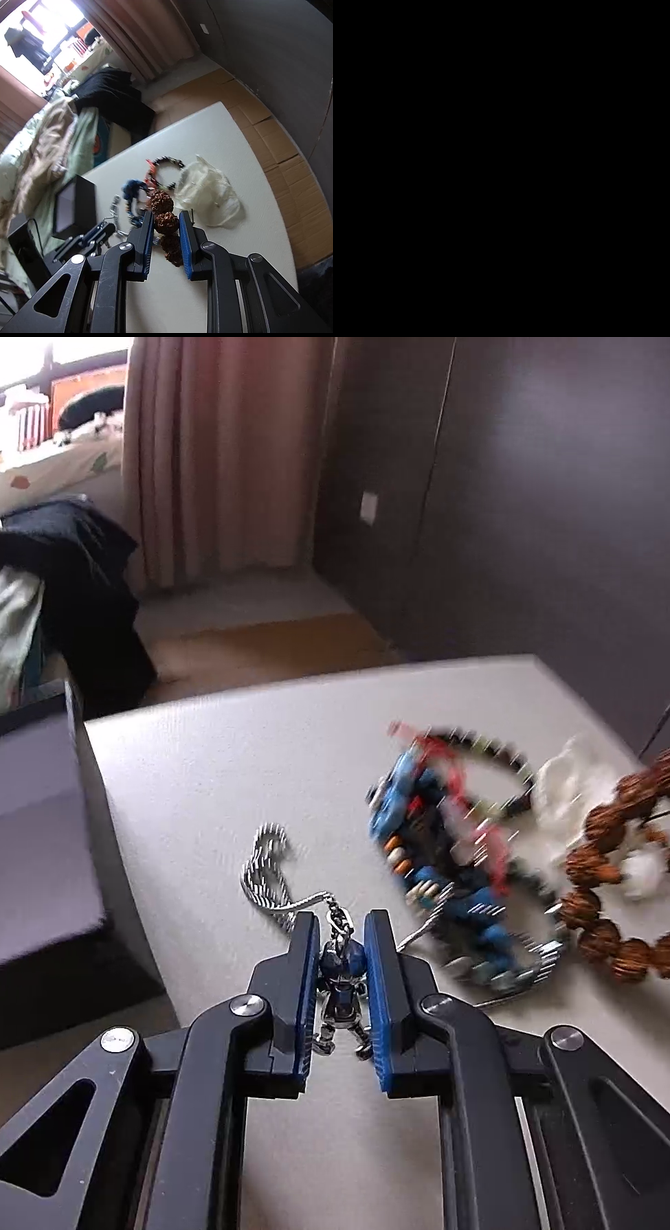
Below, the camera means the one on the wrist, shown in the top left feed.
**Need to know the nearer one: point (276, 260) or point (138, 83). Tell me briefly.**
Closer: point (276, 260)

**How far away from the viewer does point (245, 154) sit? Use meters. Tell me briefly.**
Around 0.196 metres.

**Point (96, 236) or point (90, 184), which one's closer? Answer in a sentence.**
Point (96, 236) is nearer.

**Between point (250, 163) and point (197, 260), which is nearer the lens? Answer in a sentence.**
Point (197, 260) is closer.

